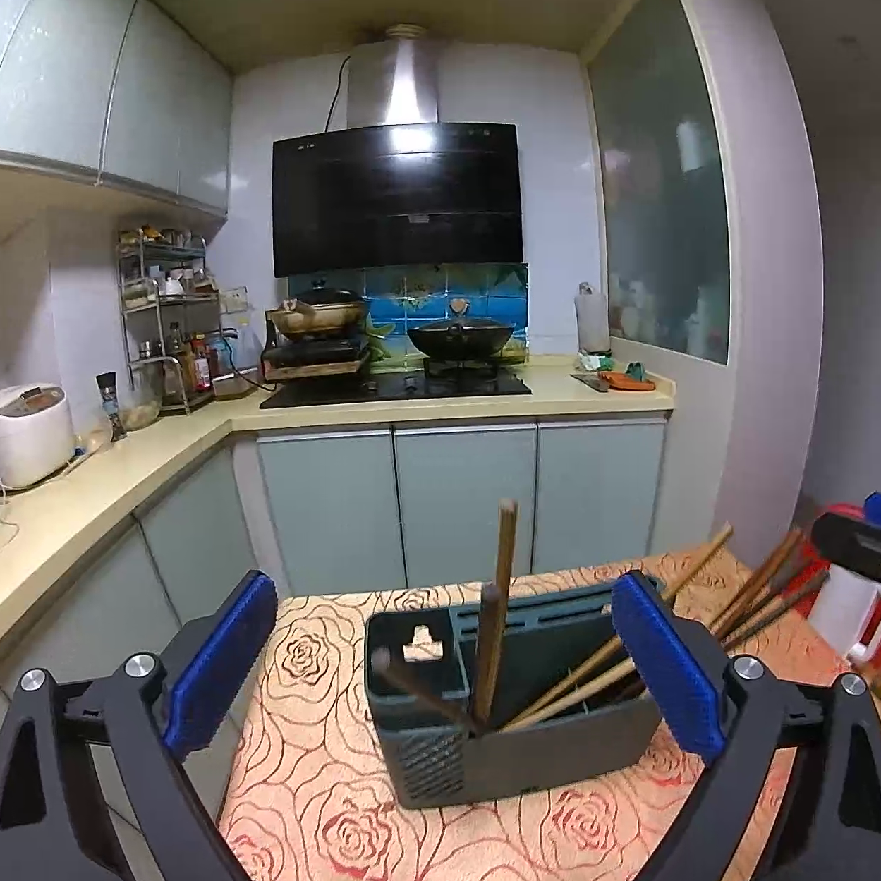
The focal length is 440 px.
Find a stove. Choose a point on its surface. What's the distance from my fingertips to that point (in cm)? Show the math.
Where the fingertips would meet: pixel (440, 571), depth ≈ 13.1 cm
Stove: pixel (455, 379), depth ≈ 128.4 cm
Forward = object depth - fingertip depth = 128.4 - 13.1 = 115.3 cm
Right of the fingertips ≈ 4.3 cm
Down from the fingertips ≈ -26.9 cm
Straight-line distance = √(forward² + right² + down²) = √(115.3² + 4.3² + (-26.9)²) = 118.5 cm
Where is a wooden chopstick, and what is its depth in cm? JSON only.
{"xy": [678, 583], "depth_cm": 22.2}
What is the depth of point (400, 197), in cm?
124.2
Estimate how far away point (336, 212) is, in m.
1.249
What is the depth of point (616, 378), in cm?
116.7
